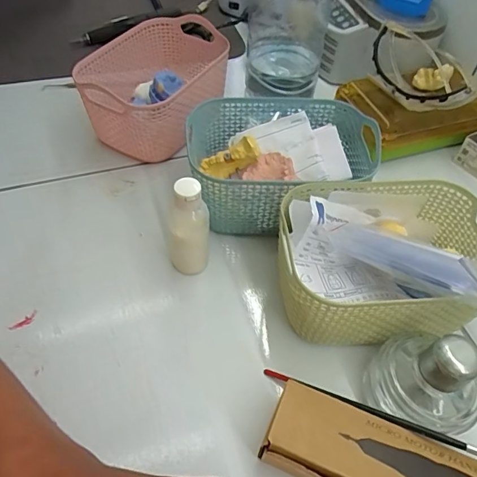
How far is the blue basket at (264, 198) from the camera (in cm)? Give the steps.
Opposite edges: (189, 163), (380, 163)
Physical size ≈ 19.0 cm
Apparent size = 380 - 189 = 191 px
Focal length ≈ 420 px
Depth = focal length × physical size / apparent size = 420 × 19.0 / 191 = 41.8 cm
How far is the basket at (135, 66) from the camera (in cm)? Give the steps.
Opposite edges: (92, 127), (229, 43)
Physical size ≈ 18.8 cm
Apparent size = √((229 - 92)² + (127 - 43)²) = 161 px
Depth = focal length × physical size / apparent size = 420 × 18.8 / 161 = 49.0 cm
